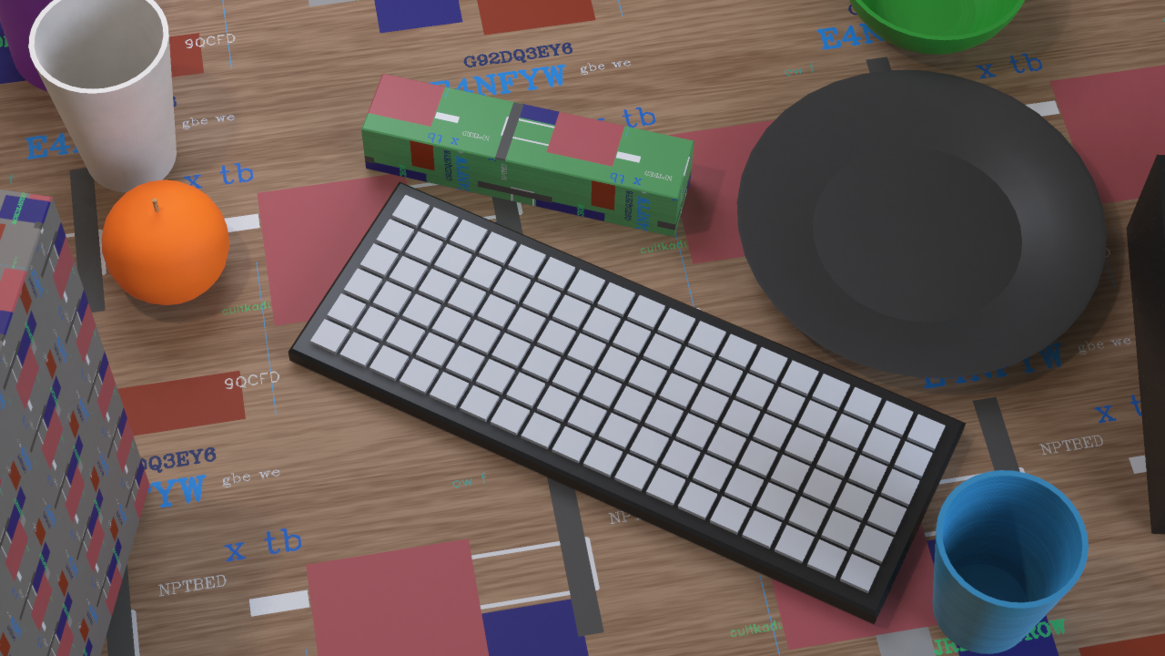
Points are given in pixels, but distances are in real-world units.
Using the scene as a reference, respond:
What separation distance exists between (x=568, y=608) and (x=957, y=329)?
28.0cm

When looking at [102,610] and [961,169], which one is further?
[961,169]

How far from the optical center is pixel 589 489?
119.5cm

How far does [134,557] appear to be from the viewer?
3.872ft

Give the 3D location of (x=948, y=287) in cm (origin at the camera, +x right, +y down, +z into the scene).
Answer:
(21.2, -2.3, 127.2)

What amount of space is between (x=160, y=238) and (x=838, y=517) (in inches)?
15.80

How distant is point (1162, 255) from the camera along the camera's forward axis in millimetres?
1209

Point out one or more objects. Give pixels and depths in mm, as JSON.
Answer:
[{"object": "plate", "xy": [921, 223], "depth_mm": 1294}]

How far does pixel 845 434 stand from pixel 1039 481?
0.128 metres

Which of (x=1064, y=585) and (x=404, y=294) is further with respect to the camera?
(x=404, y=294)

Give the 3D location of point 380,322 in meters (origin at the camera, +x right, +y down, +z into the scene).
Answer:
(-0.114, -0.003, 1.238)

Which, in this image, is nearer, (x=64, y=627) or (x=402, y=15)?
(x=64, y=627)

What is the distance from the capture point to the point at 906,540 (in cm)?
117.7

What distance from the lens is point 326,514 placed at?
3.921 ft

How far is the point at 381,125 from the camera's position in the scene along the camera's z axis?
127.9cm

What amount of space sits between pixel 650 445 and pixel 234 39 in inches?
15.17

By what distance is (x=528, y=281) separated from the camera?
1254 mm

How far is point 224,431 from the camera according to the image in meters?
1.220
